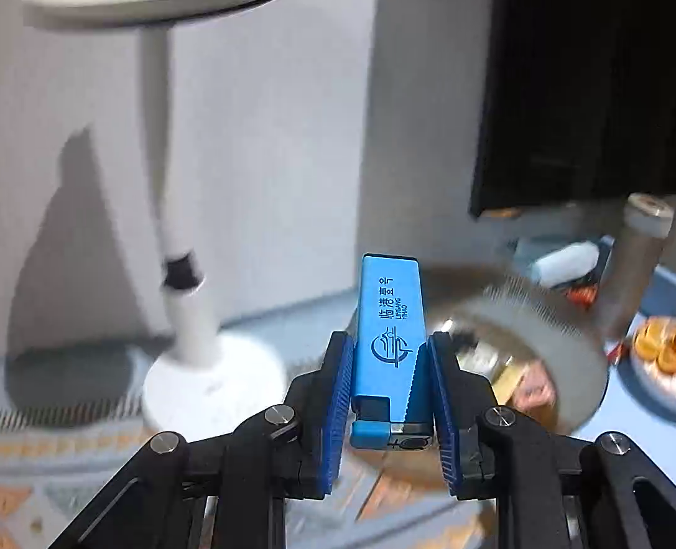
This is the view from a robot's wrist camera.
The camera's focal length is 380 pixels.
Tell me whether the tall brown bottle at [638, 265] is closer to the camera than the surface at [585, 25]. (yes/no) no
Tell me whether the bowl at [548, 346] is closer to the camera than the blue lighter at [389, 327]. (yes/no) no
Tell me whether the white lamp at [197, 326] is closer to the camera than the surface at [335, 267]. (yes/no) yes
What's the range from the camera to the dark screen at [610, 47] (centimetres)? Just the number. 31.1
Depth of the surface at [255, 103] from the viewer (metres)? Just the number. 0.348
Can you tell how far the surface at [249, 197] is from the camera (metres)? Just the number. 0.396
